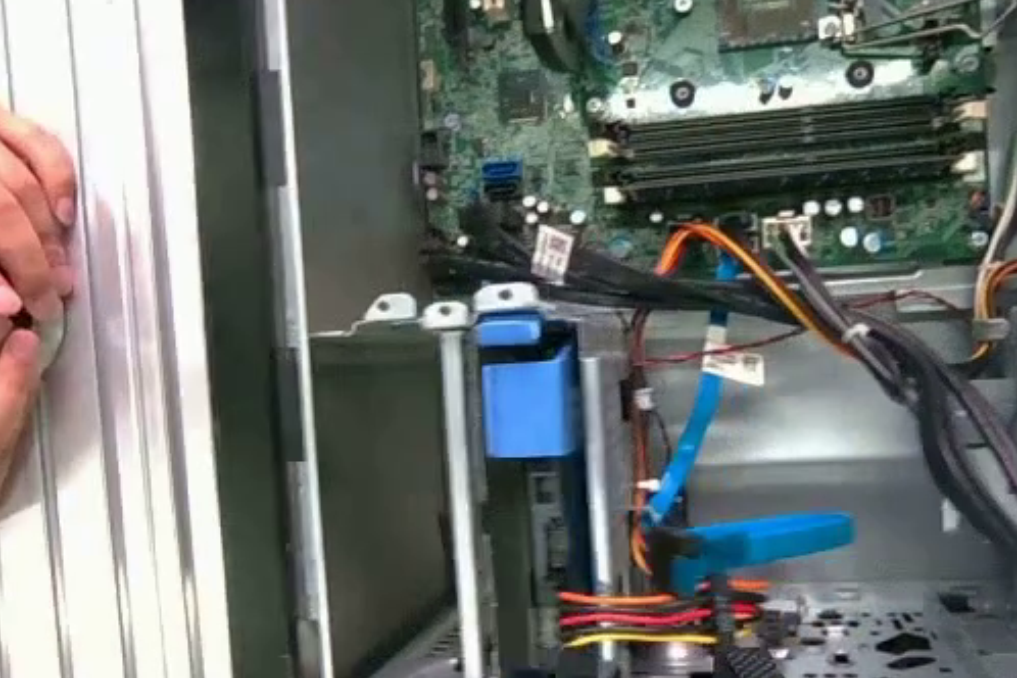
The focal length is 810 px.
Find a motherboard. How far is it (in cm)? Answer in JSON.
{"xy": [738, 52], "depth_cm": 34.9}
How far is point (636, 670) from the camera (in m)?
0.275
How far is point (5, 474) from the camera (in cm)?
42.2
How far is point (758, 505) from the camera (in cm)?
37.2
